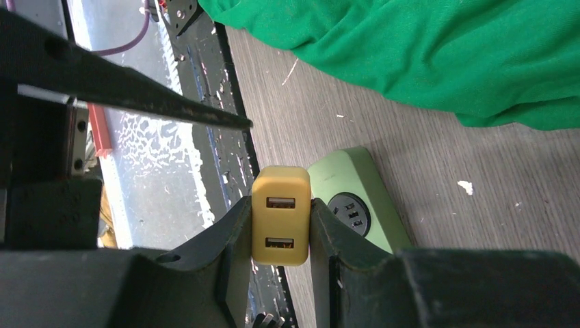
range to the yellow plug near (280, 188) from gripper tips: 27mm
